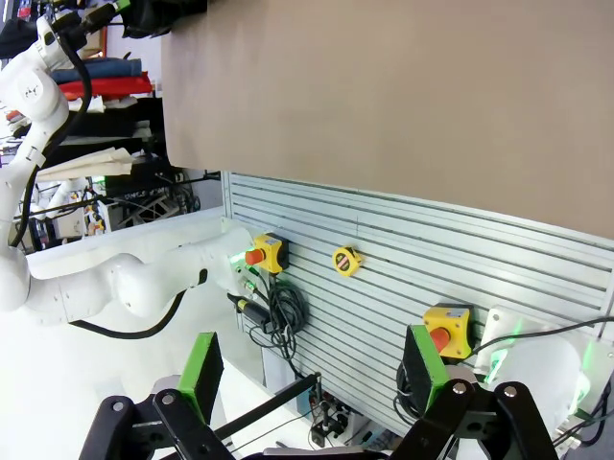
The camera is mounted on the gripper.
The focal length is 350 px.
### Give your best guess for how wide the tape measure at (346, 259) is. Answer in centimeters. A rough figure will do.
Around 6 cm, I'd say.

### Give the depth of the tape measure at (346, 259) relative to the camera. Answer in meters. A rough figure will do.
0.71 m, roughly.

